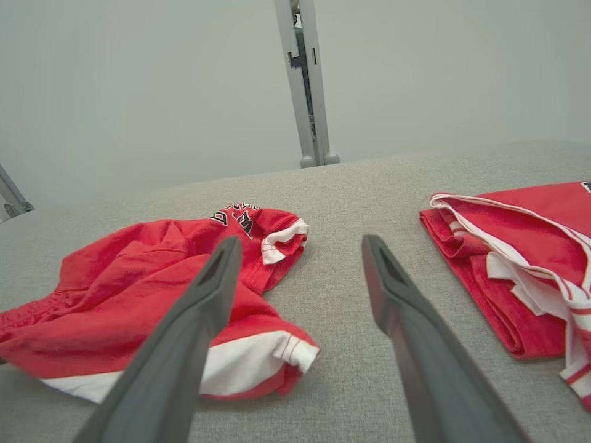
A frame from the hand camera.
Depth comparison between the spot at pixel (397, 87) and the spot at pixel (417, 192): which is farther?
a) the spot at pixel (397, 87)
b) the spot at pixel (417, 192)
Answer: a
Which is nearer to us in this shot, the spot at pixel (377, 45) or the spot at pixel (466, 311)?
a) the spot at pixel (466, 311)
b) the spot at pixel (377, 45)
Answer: a
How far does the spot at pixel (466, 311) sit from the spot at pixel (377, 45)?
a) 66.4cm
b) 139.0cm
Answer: a
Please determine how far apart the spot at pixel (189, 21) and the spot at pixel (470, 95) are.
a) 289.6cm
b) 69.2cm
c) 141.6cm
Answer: b
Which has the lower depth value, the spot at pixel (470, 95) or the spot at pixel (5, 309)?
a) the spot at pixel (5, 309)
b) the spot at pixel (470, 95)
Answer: a
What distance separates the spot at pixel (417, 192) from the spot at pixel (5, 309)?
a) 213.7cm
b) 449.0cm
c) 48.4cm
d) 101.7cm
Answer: c
